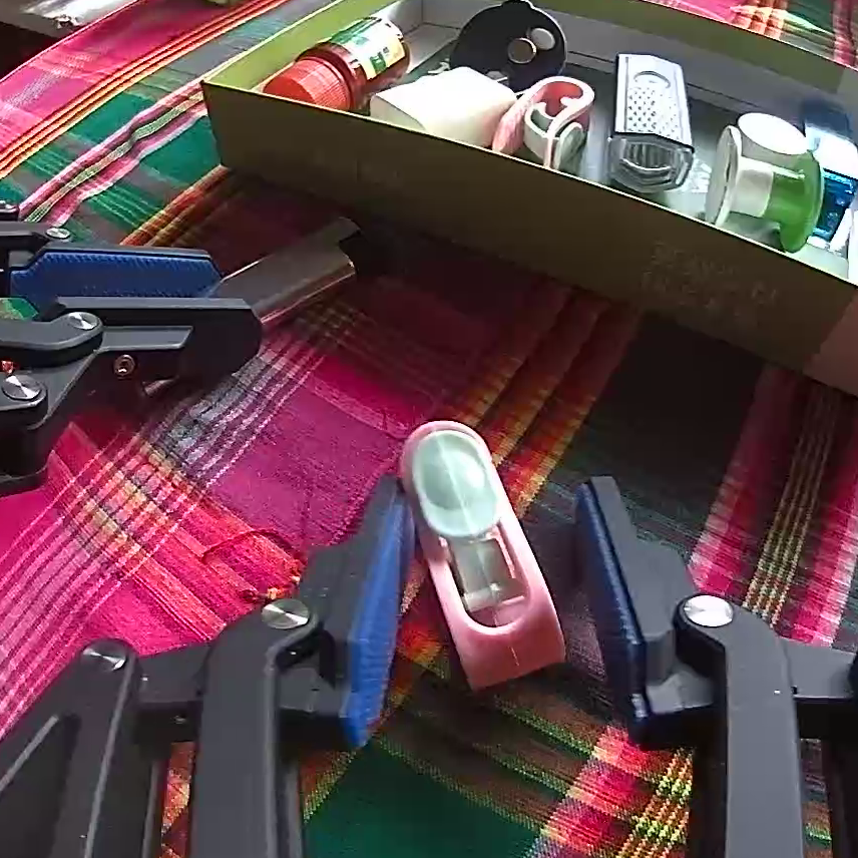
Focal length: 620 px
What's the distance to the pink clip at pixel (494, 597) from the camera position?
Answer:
10.0 centimetres from the camera.
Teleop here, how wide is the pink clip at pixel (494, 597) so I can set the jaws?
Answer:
About 1.7 centimetres across.
